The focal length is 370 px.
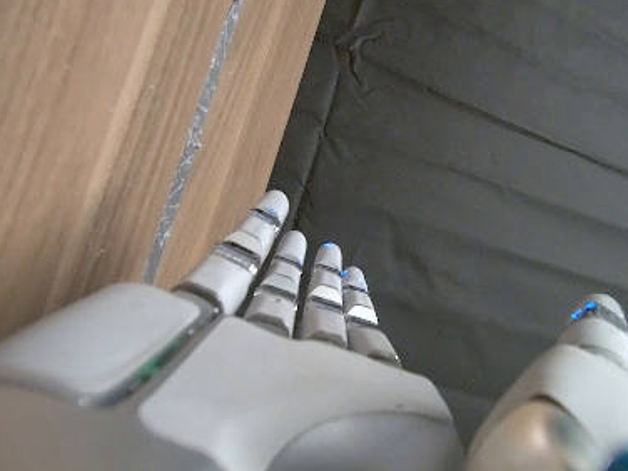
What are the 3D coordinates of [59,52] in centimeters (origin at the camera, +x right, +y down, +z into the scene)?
(-9.1, -6.2, 16.3)

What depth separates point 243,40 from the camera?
318 mm

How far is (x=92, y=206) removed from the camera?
20.7cm

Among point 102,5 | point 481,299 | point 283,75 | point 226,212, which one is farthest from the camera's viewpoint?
point 481,299

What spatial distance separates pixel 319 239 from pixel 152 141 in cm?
31.7

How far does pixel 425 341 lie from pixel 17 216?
1.525ft

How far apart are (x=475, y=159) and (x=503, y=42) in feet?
0.572

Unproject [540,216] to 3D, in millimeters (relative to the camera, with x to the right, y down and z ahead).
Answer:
(344, -28, 516)

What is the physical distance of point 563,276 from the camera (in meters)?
0.507

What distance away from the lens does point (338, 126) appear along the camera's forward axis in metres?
0.544

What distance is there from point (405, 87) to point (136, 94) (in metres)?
0.420

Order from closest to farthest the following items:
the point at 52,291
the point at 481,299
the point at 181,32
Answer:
the point at 52,291, the point at 181,32, the point at 481,299

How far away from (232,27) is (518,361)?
1.706ft

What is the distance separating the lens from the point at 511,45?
0.535 m

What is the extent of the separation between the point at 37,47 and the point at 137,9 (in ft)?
0.186

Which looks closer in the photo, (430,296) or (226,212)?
(226,212)

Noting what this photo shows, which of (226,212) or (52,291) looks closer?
(52,291)

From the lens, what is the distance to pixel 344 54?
1.806 ft

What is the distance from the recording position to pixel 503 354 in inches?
19.90

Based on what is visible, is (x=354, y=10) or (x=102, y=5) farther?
(x=354, y=10)

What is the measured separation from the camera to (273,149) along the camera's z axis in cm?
51.1

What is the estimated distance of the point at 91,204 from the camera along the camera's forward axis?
0.206m

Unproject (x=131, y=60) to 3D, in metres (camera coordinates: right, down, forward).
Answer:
(-0.083, -0.076, 0.201)
